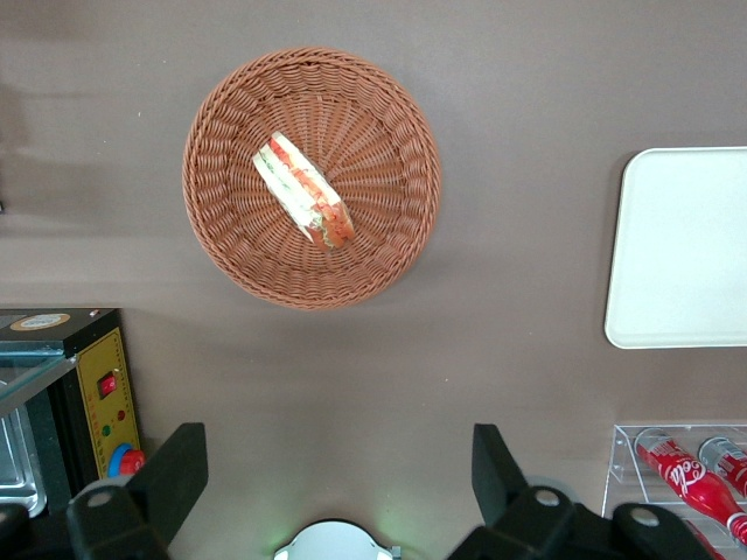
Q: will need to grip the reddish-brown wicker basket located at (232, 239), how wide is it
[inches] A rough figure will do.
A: Maybe 11 inches.
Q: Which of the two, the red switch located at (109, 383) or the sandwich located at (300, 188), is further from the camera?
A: It would be the red switch.
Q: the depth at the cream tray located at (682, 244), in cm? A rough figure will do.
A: It's roughly 59 centimetres from the lens.
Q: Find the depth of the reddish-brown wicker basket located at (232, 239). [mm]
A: Roughly 558 millimetres from the viewpoint.
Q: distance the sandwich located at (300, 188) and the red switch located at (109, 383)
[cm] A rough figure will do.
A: About 37 centimetres apart.
